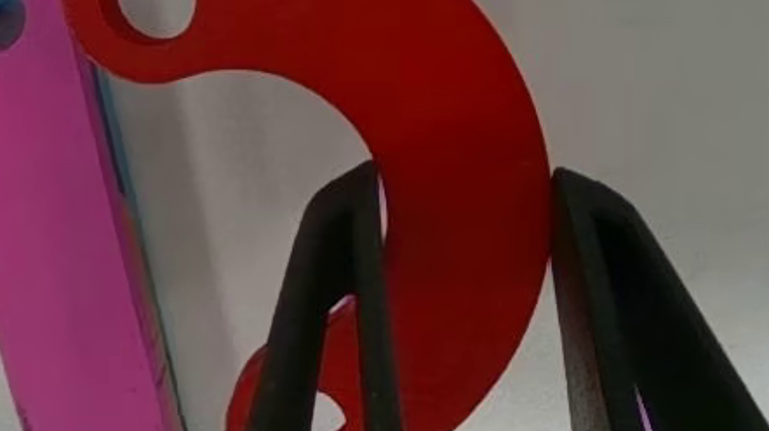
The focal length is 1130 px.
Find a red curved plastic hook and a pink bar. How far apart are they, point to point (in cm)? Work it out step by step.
Red curved plastic hook: pixel (334, 13), depth: about 12.2 cm
Pink bar: pixel (18, 94), depth: about 13.6 cm
Difference across the image: about 4.0 cm
Depth difference = 13.6 - 12.2 = 1.4 cm
Total distance = sqrt(difference across the image^2 + depth difference^2) = sqrt(4.0^2 + 1.4^2) = 4.2 cm
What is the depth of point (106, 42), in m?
0.130
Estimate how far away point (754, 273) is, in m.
0.154
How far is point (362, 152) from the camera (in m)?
0.149
